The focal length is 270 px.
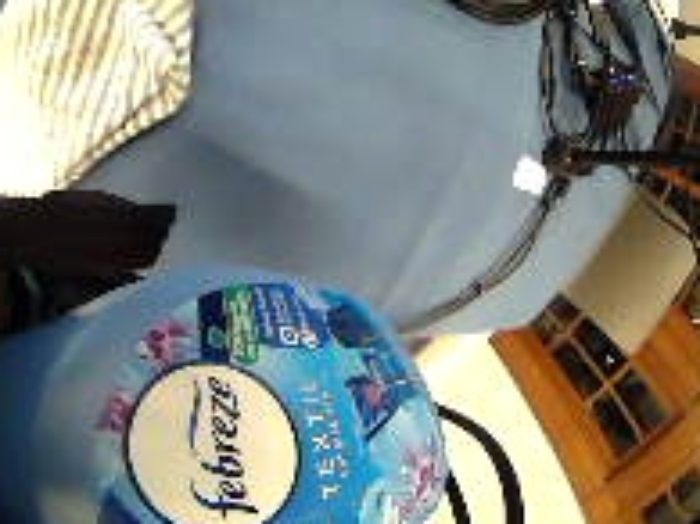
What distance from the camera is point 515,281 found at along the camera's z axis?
0.999 feet

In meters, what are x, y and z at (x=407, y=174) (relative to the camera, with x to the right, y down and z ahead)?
(0.043, -0.062, 0.187)

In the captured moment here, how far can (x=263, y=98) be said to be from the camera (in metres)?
0.141

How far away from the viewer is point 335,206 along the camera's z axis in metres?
0.194

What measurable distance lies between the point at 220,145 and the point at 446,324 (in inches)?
11.80

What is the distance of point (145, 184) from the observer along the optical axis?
0.526 ft

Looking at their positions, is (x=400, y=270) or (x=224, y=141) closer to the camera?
(x=224, y=141)

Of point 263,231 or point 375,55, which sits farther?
point 263,231

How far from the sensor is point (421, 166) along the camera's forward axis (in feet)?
0.610

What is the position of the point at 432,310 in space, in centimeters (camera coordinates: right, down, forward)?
(8.8, 5.4, 29.0)

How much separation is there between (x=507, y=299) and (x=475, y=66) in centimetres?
27.6

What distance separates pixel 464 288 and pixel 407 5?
0.850 ft

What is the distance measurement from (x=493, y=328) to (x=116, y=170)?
455mm

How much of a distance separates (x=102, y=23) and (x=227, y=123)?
0.365 ft

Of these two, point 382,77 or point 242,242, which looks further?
point 242,242

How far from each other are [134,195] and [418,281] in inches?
10.00

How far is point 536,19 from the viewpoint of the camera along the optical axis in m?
0.125

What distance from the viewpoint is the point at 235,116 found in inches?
5.70

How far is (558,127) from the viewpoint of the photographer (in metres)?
0.186

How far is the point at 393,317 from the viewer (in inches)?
11.15

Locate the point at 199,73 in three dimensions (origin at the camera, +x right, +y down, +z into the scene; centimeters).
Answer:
(-9.3, -11.3, 12.4)
